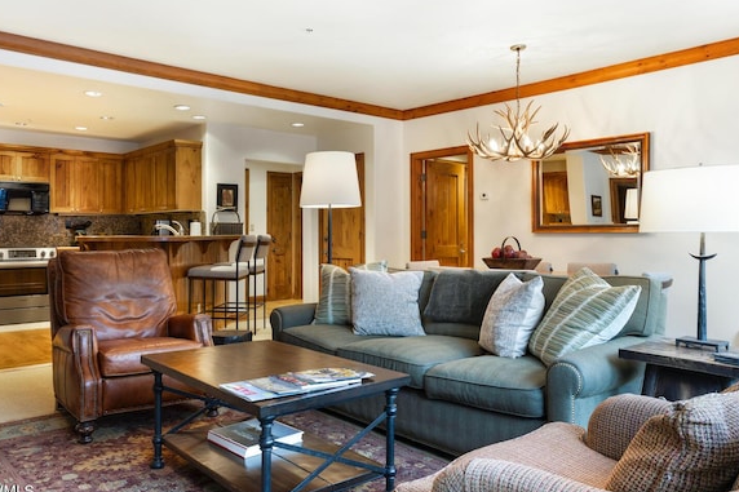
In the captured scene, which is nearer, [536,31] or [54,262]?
[54,262]

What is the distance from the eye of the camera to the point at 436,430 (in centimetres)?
282

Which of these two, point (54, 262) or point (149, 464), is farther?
point (54, 262)

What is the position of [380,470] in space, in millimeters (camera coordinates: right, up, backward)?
(43, -897, -2346)

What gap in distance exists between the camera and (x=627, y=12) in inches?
158

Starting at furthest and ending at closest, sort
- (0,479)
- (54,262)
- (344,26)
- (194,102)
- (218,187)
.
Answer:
(218,187), (194,102), (344,26), (54,262), (0,479)

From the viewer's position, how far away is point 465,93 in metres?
6.28

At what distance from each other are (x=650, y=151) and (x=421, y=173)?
8.83ft

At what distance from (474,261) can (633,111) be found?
2.23 m

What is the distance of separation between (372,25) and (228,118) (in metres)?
2.90

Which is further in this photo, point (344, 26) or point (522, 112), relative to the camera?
point (522, 112)

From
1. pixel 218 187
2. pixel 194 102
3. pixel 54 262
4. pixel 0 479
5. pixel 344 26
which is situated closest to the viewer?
pixel 0 479

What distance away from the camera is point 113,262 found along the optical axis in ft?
11.9

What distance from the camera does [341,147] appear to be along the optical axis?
297 inches

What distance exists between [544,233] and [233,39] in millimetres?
3416

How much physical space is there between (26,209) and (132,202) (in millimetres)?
1323

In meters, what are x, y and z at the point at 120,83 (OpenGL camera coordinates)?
(-2.16, 1.41, -5.01)

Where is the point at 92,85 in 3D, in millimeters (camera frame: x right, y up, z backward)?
(-2443, 1412, -5082)

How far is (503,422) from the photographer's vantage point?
258 centimetres

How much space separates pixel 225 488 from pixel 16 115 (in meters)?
6.04

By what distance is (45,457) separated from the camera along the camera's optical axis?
2.75 meters

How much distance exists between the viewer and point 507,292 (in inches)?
123

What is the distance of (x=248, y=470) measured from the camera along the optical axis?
2.28m
